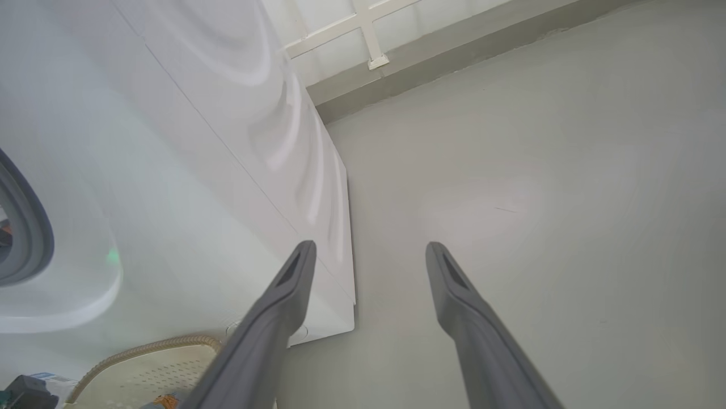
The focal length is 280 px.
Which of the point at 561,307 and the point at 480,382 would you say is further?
the point at 561,307

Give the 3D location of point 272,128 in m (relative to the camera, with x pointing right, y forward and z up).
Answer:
(-0.115, 0.359, 0.127)

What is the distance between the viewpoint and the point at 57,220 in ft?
0.816

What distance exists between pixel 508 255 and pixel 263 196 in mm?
372

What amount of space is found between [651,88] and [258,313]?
854mm

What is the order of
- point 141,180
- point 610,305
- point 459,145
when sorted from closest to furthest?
point 141,180 → point 610,305 → point 459,145

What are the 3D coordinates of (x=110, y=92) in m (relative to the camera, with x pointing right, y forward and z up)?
(-0.151, 0.162, 0.081)

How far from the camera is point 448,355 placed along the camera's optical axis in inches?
14.69

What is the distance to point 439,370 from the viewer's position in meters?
0.366

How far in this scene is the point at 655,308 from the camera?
1.042ft

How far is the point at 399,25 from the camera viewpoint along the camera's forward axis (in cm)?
101.4

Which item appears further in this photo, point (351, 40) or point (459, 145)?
point (351, 40)

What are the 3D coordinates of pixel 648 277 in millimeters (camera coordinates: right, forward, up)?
(368, 341, -66)

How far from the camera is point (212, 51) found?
0.270 m

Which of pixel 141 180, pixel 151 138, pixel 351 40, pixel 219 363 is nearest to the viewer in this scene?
pixel 219 363

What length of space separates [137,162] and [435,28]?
3.854ft

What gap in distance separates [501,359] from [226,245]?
25.5cm

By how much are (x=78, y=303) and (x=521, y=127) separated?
2.739ft

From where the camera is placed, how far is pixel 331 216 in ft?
1.596

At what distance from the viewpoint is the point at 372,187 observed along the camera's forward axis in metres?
0.679

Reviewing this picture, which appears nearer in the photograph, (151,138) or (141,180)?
(151,138)

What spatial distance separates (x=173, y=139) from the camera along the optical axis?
193mm

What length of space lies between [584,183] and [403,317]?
38.6 cm
